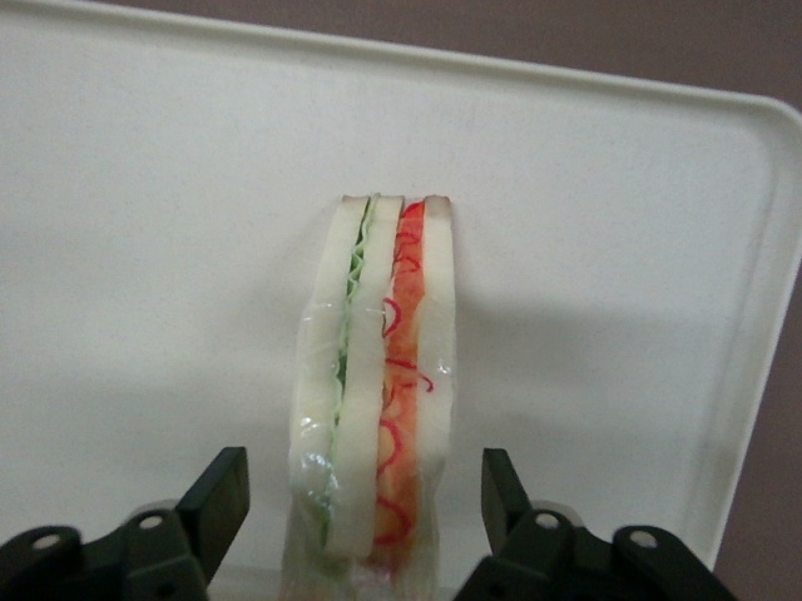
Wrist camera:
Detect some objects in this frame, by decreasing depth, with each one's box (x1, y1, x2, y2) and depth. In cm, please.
- white tray: [0, 3, 802, 596], 21.3 cm
- wrapped sandwich: [282, 195, 455, 601], 14.2 cm

